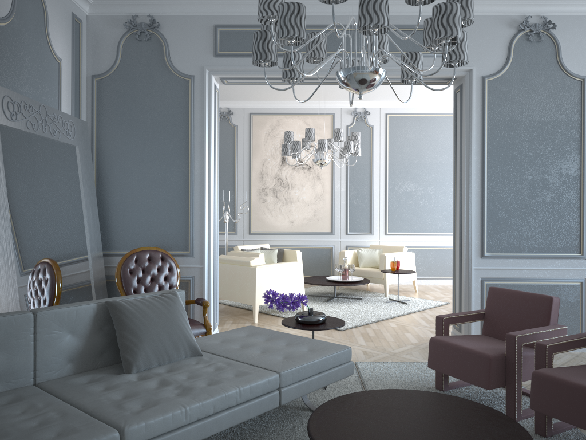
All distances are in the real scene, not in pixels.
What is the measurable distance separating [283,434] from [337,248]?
525cm

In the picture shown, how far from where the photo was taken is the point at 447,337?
300 centimetres

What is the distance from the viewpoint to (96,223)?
3.91m

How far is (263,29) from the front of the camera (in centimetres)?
246

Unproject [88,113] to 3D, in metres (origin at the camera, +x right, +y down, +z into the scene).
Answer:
(-1.64, -0.78, 4.06)

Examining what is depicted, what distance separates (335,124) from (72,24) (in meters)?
4.51

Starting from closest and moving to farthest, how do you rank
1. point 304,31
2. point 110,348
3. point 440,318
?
point 304,31 < point 110,348 < point 440,318

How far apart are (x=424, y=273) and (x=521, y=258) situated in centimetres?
368

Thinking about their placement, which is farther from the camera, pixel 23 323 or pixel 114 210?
pixel 114 210

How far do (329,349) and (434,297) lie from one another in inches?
165

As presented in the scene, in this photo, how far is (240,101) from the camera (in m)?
7.61

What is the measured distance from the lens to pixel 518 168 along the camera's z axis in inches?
158

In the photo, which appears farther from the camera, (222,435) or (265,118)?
(265,118)

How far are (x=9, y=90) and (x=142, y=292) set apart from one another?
1599 mm

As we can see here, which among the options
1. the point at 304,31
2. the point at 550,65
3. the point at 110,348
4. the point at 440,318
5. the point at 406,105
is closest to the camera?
the point at 304,31

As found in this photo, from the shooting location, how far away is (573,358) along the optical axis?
384cm

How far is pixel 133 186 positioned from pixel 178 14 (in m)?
1.42

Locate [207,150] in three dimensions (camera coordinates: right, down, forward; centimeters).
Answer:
(-68, -48, 406)

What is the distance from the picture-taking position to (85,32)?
13.2ft

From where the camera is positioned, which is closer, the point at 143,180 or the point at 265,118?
the point at 143,180

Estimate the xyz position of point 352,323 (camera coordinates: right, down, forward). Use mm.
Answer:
(581, 1096, 4932)

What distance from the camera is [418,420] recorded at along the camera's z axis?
212 centimetres

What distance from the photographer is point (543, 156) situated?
4.02m
